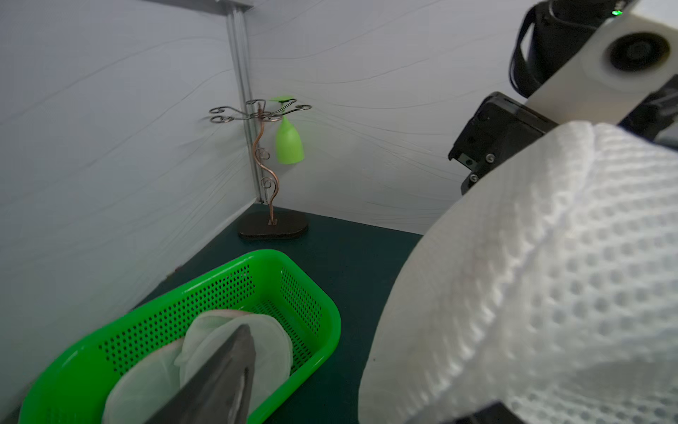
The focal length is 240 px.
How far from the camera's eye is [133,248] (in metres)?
0.513

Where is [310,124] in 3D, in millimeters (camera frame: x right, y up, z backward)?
(-75, 233, -737)

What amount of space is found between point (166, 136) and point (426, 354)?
656mm

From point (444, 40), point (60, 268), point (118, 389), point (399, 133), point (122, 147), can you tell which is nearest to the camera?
point (118, 389)

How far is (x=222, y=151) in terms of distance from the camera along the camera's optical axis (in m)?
0.718

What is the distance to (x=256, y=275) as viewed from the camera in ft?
1.668

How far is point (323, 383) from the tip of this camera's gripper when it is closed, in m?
0.375

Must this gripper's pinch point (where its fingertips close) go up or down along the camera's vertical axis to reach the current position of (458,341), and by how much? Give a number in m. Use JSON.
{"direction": "up", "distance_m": 0.016}

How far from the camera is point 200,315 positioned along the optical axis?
17.03 inches

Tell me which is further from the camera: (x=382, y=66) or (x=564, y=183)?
(x=382, y=66)

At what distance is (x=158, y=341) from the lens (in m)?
0.408

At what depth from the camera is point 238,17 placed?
663 mm

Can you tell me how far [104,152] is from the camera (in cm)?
43.6

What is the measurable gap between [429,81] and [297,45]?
1.202 ft

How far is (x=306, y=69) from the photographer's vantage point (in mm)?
676

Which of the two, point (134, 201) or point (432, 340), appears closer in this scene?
point (432, 340)

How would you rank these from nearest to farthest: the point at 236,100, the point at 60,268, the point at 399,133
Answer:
the point at 60,268 → the point at 399,133 → the point at 236,100

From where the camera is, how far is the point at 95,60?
404mm

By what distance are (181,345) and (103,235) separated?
25.1cm

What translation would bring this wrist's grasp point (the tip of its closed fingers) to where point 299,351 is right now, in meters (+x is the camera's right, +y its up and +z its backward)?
(-0.064, -0.199, -0.337)

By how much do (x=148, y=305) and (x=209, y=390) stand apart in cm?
43.7

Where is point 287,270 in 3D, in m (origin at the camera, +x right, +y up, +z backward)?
(-0.096, -0.124, -0.480)

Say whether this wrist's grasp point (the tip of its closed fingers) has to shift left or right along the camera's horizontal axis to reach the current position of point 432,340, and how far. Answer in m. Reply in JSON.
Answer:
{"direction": "right", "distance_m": 0.028}

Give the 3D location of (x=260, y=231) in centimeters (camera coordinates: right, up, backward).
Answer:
(-22.0, -7.4, -70.7)

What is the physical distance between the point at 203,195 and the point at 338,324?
1.707 feet

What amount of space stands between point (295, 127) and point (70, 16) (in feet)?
1.590

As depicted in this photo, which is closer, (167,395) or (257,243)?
(167,395)
